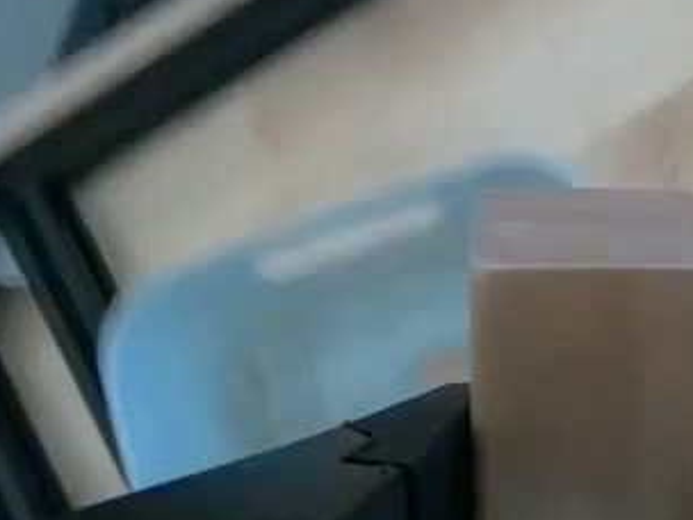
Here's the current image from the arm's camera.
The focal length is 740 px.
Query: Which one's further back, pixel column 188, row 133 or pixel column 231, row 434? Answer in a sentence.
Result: That would be pixel column 188, row 133.
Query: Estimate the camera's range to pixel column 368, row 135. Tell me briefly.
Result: Roughly 29.0 cm from the viewpoint.
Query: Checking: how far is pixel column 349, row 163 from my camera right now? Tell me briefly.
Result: Estimated at 29.0 cm.
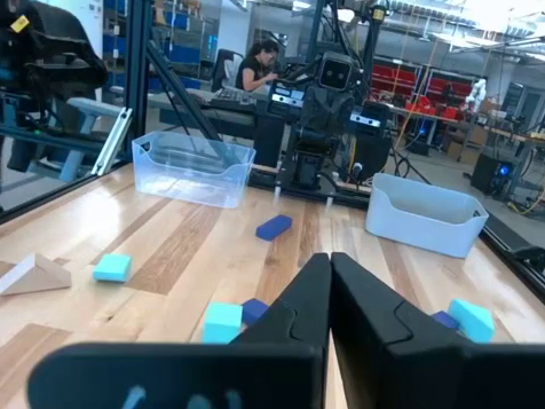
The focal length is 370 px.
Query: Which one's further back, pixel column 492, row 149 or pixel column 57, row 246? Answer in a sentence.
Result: That would be pixel column 492, row 149.
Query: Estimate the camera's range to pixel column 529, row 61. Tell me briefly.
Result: Roughly 404.6 cm from the viewpoint.
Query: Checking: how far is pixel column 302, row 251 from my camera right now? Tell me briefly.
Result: Estimated at 53.7 cm.
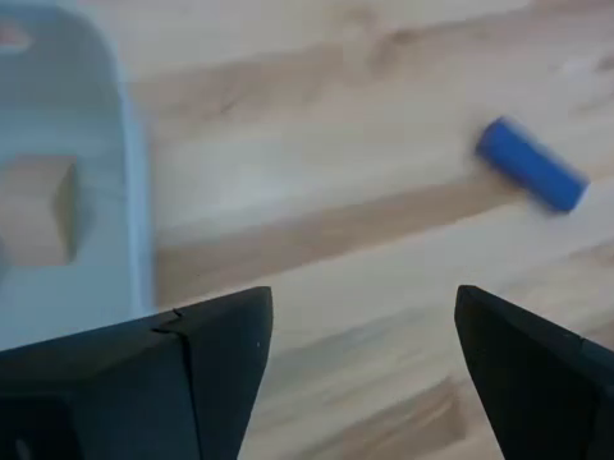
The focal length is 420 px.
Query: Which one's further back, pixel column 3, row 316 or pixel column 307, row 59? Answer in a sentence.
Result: That would be pixel column 307, row 59.
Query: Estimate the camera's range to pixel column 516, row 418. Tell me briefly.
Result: Roughly 7.6 cm from the viewpoint.
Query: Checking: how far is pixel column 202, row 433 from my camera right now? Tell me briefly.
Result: Estimated at 6.4 cm.
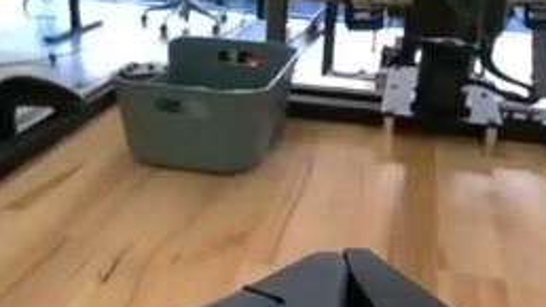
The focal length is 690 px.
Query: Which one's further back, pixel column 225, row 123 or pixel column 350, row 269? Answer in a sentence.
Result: That would be pixel column 225, row 123.
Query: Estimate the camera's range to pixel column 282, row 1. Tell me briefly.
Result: Roughly 206.7 cm from the viewpoint.
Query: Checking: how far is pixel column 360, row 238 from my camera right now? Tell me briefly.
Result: Estimated at 50.8 cm.
